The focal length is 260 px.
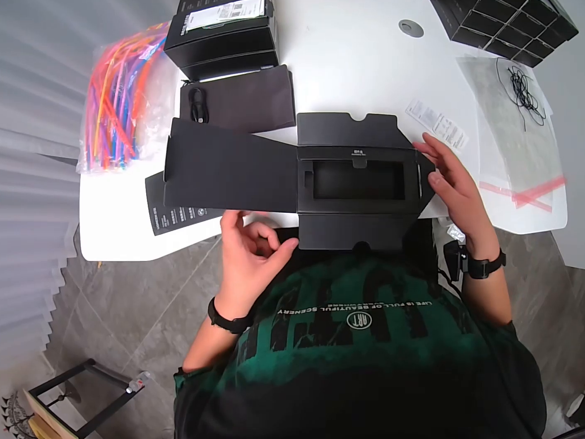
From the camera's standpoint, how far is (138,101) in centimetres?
41.1

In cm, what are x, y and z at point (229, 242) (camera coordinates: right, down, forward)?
(-7.6, 2.8, 30.4)

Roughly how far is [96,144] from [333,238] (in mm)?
497

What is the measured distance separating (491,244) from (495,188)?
0.163 m

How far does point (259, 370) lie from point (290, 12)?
0.643m

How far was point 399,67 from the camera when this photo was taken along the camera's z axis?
0.398 m

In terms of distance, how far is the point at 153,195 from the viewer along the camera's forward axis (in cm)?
36.6

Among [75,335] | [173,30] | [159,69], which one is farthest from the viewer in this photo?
[75,335]

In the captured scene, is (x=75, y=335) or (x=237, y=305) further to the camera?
(x=75, y=335)

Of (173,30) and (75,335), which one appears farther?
(75,335)

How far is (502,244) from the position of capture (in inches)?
40.91

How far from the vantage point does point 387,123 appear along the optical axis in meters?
0.330

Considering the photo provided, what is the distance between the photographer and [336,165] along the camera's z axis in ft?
1.325

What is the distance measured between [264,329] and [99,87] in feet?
1.850

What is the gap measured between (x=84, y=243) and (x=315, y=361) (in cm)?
56.2

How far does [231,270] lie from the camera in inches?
12.90

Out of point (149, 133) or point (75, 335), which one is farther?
point (75, 335)

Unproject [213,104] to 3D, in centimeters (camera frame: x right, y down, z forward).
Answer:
(-13.8, -20.6, 40.7)

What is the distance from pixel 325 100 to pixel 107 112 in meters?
0.439

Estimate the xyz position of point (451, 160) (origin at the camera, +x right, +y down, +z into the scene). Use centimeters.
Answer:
(21.9, -8.2, 29.4)

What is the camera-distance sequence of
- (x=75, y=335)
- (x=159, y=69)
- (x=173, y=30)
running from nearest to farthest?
(x=173, y=30)
(x=159, y=69)
(x=75, y=335)

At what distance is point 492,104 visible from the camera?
1.223 feet

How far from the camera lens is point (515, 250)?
1.012m
